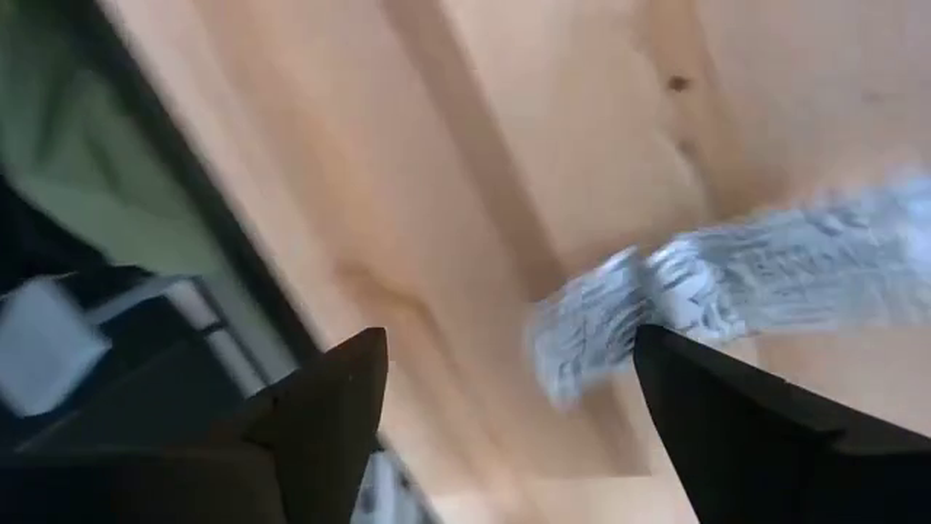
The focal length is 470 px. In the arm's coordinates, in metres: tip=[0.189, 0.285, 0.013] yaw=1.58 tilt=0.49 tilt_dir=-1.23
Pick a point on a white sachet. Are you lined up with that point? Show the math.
White sachet: at (713, 284)
Spot straight below the gripper: (544, 304)
Gap right in the image ≈ 0.037 m
Gap up in the image ≈ 0.018 m
Image right, in the arm's axes = (cos(yaw), sin(yaw)) = (cos(1.58), sin(1.58)) = (-0.009, 1.000)
Image up, in the arm's axes = (-sin(yaw), cos(yaw)) = (-1.000, -0.009)
Move = gap right × image right + gap up × image up = 0.037 × (-0.009, 1.000) + 0.018 × (-1.000, -0.009) = (-0.018, 0.037) m
New position = tip + move = (0.189, 0.285) + (-0.018, 0.037) = (0.171, 0.322) m
Length of the move = √((-0.018)² + 0.037²) = 0.041 m
Lined up (within 0.02 m)? 0.041 ≥ 0.02, so no
